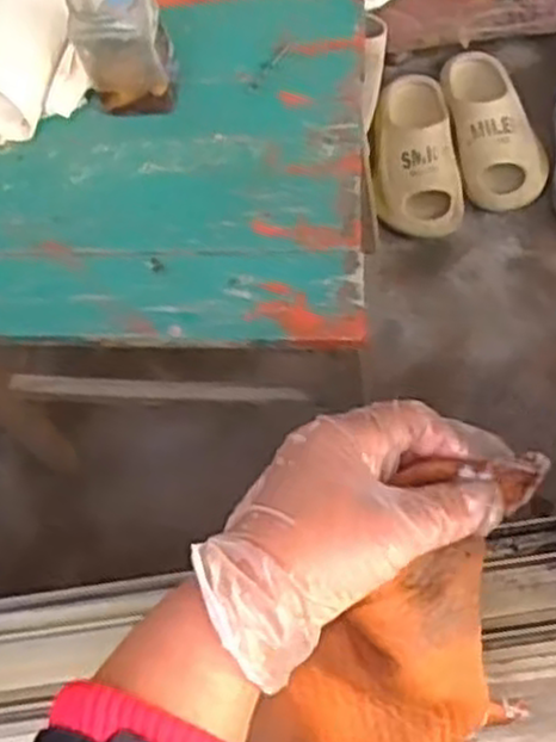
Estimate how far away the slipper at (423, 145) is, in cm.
129.4
